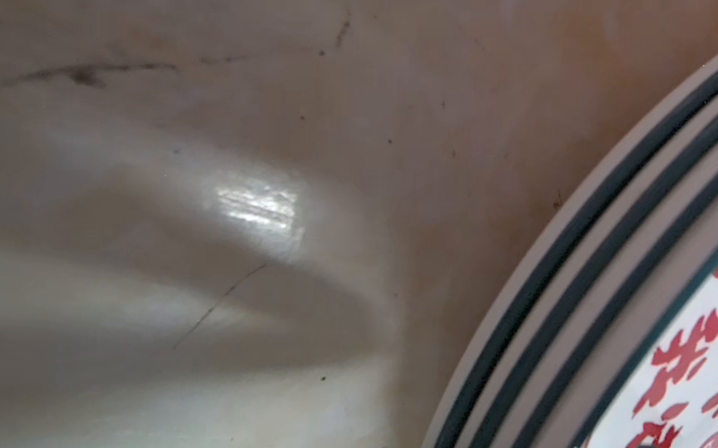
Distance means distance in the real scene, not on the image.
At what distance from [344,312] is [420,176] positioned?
0.028m

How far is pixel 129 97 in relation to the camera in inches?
3.04

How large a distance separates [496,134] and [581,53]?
0.022 meters

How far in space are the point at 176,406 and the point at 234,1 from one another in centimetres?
6.4

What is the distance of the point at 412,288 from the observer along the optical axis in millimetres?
114

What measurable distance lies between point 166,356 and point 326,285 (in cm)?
2.6

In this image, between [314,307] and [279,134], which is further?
[314,307]

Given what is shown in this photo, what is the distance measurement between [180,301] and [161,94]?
0.103ft

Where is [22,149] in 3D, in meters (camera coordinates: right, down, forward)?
(-0.037, -0.009, 0.077)

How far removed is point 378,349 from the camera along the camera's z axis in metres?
0.119

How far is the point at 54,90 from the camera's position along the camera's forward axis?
0.074m

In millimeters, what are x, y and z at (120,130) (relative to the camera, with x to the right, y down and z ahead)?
(-28, -11, 79)

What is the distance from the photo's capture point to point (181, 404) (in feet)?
0.351

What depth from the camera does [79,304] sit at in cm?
9.0

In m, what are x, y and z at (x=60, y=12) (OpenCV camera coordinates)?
(-0.031, -0.022, 0.070)

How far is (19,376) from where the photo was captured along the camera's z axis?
3.67 inches

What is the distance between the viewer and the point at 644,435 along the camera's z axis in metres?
0.134

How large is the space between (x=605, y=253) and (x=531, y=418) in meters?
0.024

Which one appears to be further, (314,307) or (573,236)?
(314,307)

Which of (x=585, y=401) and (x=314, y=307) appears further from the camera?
(x=314, y=307)

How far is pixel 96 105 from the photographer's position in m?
0.077
